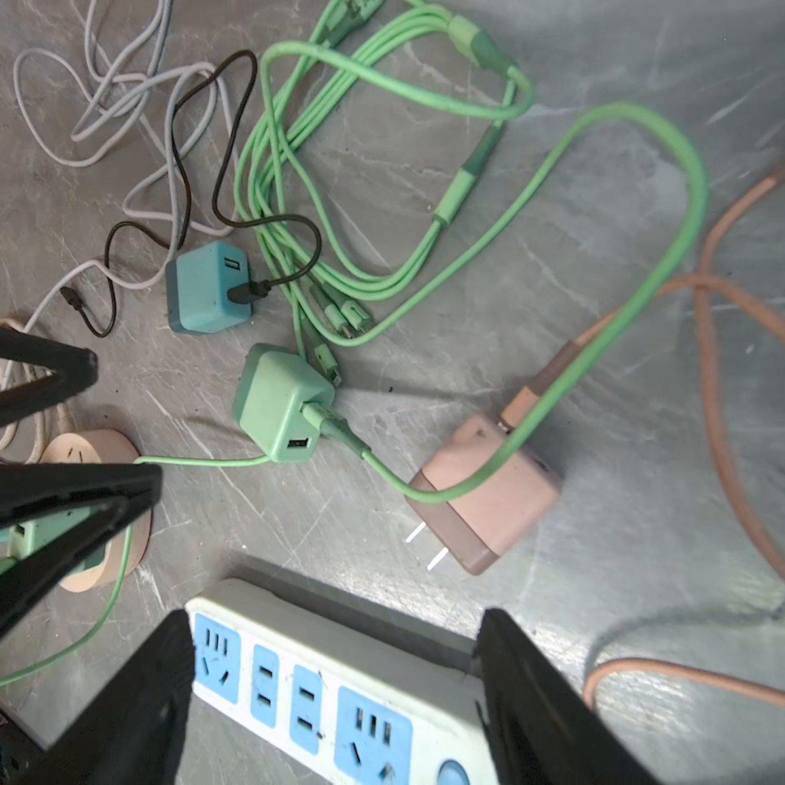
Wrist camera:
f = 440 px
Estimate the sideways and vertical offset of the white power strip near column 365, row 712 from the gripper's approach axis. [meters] 0.014 to the right, 0.110 down
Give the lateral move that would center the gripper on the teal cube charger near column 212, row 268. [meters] 0.063 to the left
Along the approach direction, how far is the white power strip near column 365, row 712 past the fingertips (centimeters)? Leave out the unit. 4.3
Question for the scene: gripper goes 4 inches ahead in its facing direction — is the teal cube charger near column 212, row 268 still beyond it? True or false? True
